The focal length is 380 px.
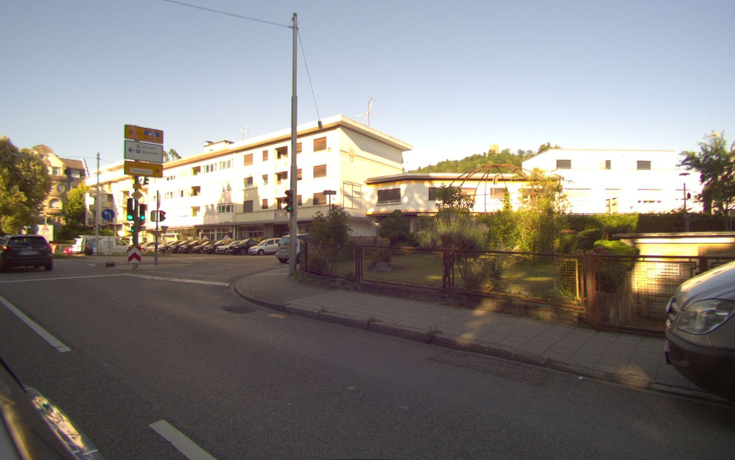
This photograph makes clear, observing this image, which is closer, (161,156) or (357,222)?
(161,156)

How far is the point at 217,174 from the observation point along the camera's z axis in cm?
4988

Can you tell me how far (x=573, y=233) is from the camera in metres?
18.9

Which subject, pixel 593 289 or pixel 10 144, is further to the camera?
pixel 10 144

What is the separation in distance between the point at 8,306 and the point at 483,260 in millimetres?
10312

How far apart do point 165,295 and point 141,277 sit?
594 centimetres

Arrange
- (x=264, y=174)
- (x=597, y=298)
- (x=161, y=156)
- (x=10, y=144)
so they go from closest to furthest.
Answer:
(x=597, y=298) < (x=161, y=156) < (x=264, y=174) < (x=10, y=144)

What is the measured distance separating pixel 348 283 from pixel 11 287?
10.5 metres

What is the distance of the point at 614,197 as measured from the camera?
128ft

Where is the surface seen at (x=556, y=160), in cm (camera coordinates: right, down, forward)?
(2059, -695, 4032)

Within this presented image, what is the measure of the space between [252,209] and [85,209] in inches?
2217

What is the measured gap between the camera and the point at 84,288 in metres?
11.7

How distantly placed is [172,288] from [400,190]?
28.7m

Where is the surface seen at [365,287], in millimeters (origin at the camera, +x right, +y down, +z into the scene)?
(103, 1434, 9621)

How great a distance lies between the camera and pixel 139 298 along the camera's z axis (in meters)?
9.73

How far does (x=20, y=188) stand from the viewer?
56.2 meters

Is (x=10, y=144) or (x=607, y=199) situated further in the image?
(x=10, y=144)

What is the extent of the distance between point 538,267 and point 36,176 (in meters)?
71.1

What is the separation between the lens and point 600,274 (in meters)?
7.28

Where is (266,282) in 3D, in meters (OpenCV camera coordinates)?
(-3.09, 1.69, 12.36)

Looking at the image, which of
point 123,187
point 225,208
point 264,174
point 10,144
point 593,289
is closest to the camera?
point 593,289

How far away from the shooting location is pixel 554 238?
44.7 ft

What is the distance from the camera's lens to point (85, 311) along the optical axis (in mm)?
7865
